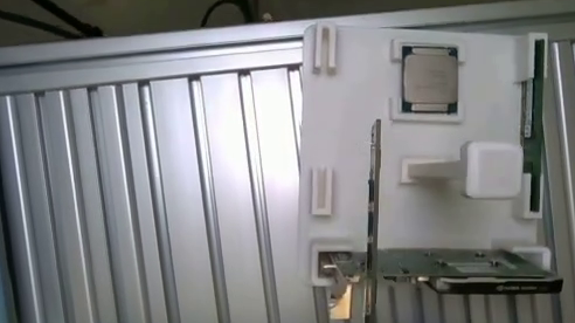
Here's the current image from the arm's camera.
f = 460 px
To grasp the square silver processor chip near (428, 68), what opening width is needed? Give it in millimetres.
Roughly 43 mm
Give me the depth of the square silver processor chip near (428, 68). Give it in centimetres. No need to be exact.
Roughly 36 cm
